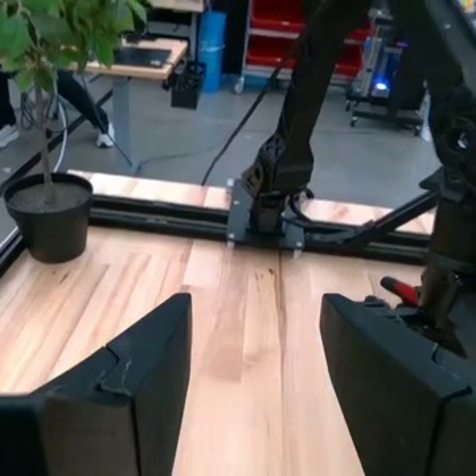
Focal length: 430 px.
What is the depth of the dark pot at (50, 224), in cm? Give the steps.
True size ≈ 9.8 cm
Opposite edges: (12, 218), (87, 218)
Size in the image = 87 - 12 = 75 px
Distance from the camera = focal length × true size / size in the image = 430 × 9.8 / 75 = 56.2 cm
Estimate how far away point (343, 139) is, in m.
3.56
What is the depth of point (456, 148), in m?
0.34
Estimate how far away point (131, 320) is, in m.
0.55
